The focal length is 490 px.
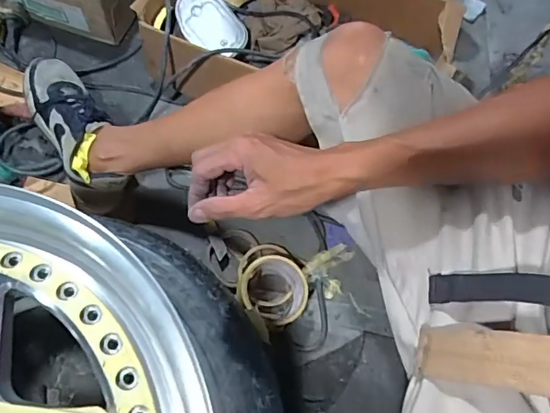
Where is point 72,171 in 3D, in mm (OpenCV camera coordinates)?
(-294, -51, 689)

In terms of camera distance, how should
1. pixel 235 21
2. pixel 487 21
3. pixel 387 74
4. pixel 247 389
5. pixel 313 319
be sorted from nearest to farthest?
1. pixel 387 74
2. pixel 247 389
3. pixel 313 319
4. pixel 235 21
5. pixel 487 21

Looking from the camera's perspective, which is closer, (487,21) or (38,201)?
(38,201)

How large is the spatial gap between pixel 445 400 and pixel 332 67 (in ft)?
1.021

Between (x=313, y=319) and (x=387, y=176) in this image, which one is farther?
(x=313, y=319)

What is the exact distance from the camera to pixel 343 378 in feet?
2.240

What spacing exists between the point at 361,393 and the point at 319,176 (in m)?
0.393

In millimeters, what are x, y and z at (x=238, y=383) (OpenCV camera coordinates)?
(-41, 188, 546)

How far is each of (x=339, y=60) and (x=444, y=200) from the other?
173mm

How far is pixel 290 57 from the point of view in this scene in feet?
1.803

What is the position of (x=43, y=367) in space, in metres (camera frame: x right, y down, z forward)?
(-0.315, 0.217, 0.669)

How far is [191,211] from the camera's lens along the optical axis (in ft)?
1.458

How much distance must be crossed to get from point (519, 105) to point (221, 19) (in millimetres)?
554

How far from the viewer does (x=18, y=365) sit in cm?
65.2

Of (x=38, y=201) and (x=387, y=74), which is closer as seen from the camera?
(x=38, y=201)

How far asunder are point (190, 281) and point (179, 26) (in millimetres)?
462

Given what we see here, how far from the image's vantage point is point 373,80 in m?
0.482

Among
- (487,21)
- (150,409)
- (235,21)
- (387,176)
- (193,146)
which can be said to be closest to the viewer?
(150,409)

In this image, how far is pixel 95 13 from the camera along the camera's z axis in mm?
814

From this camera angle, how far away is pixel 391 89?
485 mm

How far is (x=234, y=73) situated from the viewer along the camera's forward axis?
2.456ft

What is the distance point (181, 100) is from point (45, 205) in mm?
482

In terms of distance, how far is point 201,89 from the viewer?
31.58 inches
